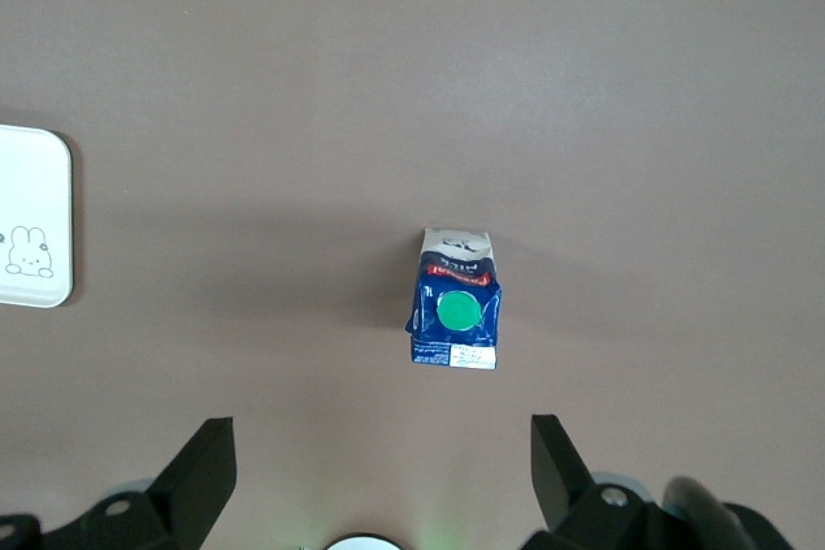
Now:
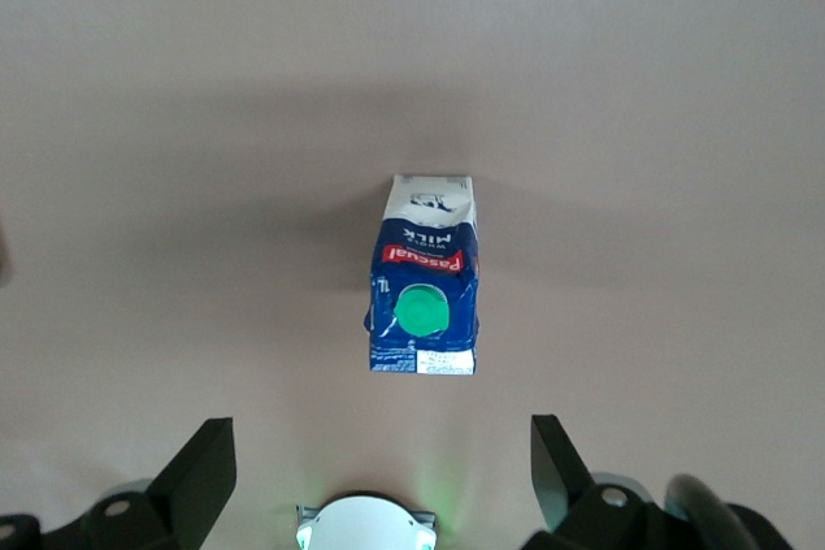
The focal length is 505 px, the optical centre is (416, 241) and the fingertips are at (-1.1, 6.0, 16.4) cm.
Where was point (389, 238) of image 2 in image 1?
[430, 261]
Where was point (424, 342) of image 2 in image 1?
[458, 337]
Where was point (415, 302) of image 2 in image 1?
[453, 302]
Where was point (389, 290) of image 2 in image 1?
[432, 295]
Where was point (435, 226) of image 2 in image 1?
[464, 259]
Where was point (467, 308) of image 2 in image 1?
[492, 313]
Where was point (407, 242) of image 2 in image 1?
[444, 265]
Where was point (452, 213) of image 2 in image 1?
[476, 253]
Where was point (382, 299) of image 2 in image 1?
[426, 302]
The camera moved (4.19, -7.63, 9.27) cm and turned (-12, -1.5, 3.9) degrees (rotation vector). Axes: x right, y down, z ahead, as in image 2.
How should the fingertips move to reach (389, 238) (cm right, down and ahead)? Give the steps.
In image 1: (430, 261)
Lens distortion: small
Without the rotation = (430, 261) rotated by (12, 1.5, -3.9) degrees = (441, 153)
Parallax in y = 153 − 238 = -85 px
Pixels from centre = 153 − 241 = -88 px
Depth = (focal length × move down − pixels from centre × move ahead) ÷ parallax = (505 × (-7.63) − (-88) × 9.27) ÷ (-85) = (-3853.15 − (-815.76)) ÷ (-85) = -3037.39 ÷ (-85) = 35.7 cm
Right of the camera = (x − centre x) × depth ÷ focal length = (389 − 416) × 35.7 ÷ 505 = -1.9 cm
Down from the camera = (y − centre y) × depth ÷ focal length = (238 − 241) × 35.7 ÷ 505 = -0.2 cm
Offset = (right, down, depth) − fingertips = (-1.9, -0.2, 35.7) − (-1.1, 6.0, 16.4) = (-0.8, -6.2, 19.3) cm
Between the fingers? no
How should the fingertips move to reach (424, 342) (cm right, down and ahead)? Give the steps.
In image 1: (458, 337)
Lens distortion: small
Without the rotation = (458, 337) rotated by (12, 1.5, -3.9) degrees = (473, 227)
Parallax in y = 227 − 342 = -115 px
Pixels from centre = 227 − 241 = -14 px
Depth = (focal length × move down − pixels from centre × move ahead) ÷ parallax = (505 × (-7.63) − (-14) × 9.27) ÷ (-115) = (-3853.15 − (-129.78)) ÷ (-115) = -3723.37 ÷ (-115) = 32.4 cm
Right of the camera = (x − centre x) × depth ÷ focal length = (424 − 416) × 32.4 ÷ 505 = 0.5 cm
Down from the camera = (y − centre y) × depth ÷ focal length = (342 − 241) × 32.4 ÷ 505 = 6.5 cm
Offset = (right, down, depth) − fingertips = (0.5, 6.5, 32.4) − (-1.1, 6.0, 16.4) = (1.6, 0.5, 16.0) cm
Between the fingers? no
